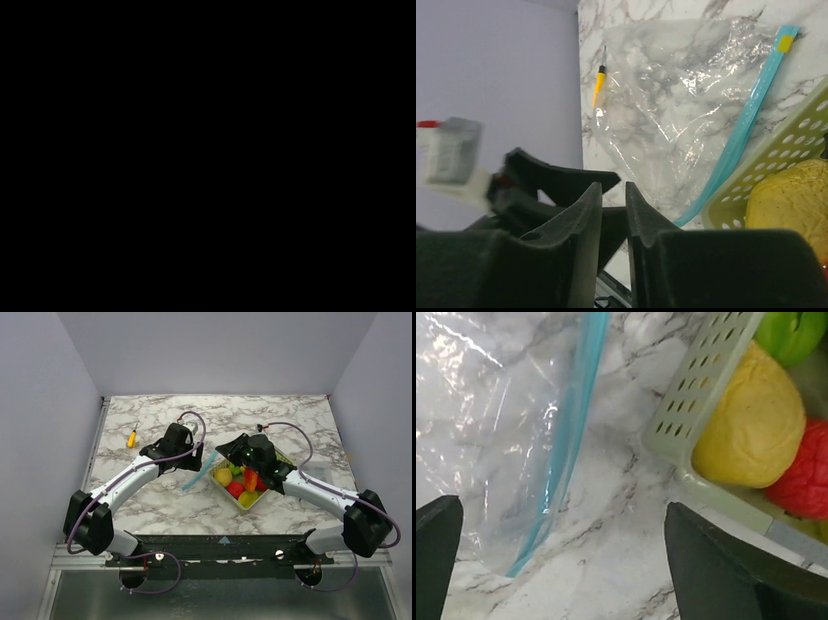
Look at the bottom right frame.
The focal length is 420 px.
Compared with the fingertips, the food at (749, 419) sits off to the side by 0.096 metres right.
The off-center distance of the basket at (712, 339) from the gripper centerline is 0.086 metres right.
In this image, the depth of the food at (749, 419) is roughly 0.215 metres.
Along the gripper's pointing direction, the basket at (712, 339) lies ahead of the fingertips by 0.128 metres.
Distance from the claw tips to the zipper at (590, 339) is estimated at 0.150 metres.
